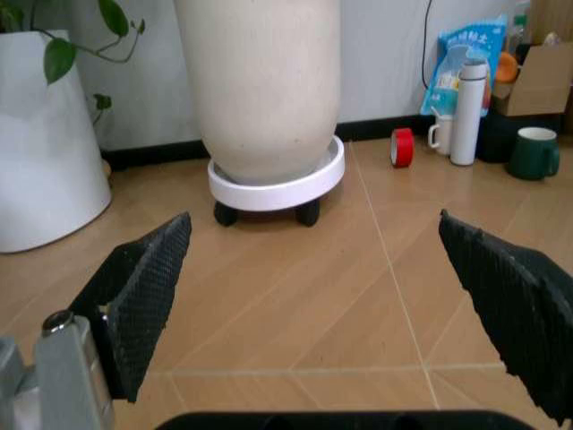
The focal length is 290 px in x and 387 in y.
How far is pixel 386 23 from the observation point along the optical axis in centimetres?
102.9

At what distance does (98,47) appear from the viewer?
43.13 inches

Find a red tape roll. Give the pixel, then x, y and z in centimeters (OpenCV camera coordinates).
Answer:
(402, 147), at (36.9, -16.3, 90.3)

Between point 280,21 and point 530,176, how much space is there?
2.440 ft

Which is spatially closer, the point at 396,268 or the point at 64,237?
the point at 396,268

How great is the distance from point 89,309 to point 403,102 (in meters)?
1.220

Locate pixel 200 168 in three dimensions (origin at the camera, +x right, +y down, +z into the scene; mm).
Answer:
(-336, -143, 1152)

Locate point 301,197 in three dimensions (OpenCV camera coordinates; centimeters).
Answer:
(4.1, -3.5, 70.2)

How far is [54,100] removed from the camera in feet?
2.606

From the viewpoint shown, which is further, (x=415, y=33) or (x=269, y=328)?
(x=415, y=33)

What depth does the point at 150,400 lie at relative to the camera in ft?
1.497

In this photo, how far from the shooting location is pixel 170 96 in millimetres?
1164

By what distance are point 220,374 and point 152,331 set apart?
0.425m

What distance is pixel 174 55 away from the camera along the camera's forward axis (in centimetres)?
111.2

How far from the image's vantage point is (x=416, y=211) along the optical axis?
2.460 feet

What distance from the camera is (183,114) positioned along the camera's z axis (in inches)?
46.71

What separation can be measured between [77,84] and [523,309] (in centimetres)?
110.0

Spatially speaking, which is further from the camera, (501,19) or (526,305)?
(501,19)
